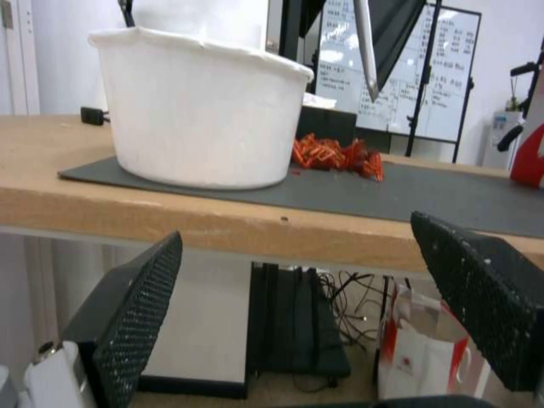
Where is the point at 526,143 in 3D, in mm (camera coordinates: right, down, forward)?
(539, -100, 578)

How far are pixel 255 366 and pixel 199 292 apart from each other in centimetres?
35.1

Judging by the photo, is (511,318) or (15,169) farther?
(15,169)

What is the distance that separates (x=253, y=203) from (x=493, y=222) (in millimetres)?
237

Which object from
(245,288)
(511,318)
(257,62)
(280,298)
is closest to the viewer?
(511,318)

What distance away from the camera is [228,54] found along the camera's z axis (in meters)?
0.21

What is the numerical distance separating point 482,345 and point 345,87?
8.503 ft

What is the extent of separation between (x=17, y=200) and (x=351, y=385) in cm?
122.6

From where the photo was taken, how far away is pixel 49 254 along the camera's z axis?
2.509ft

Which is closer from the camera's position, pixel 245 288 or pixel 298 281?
pixel 245 288

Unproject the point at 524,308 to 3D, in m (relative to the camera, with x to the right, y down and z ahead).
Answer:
(0.062, 0.019, 0.067)

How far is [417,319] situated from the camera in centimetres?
100.7

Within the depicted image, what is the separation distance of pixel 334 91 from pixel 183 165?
244.0 cm

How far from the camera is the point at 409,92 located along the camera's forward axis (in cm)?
249.9

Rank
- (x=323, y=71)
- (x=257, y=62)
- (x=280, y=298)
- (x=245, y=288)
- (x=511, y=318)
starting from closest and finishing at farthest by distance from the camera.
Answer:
(x=511, y=318) → (x=257, y=62) → (x=245, y=288) → (x=280, y=298) → (x=323, y=71)

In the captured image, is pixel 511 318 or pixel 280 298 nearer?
pixel 511 318

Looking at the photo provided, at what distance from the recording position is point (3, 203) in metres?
0.20

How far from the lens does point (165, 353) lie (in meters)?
1.00

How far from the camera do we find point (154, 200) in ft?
0.69

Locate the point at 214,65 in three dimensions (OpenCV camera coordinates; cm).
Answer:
(-4.3, -8.0, 20.7)

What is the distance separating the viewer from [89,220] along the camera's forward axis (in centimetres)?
20.2

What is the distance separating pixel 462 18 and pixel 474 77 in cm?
46.7

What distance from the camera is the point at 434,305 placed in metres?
0.99
